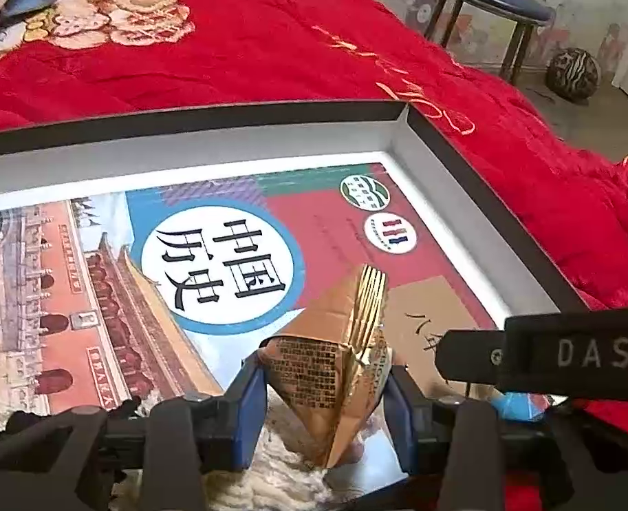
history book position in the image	(221, 255)
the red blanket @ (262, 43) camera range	0.437 meters
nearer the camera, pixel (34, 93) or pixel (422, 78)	pixel (34, 93)
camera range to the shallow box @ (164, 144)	0.273 meters
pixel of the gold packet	(331, 366)
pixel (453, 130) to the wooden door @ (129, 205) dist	wooden door not visible
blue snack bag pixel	not visible
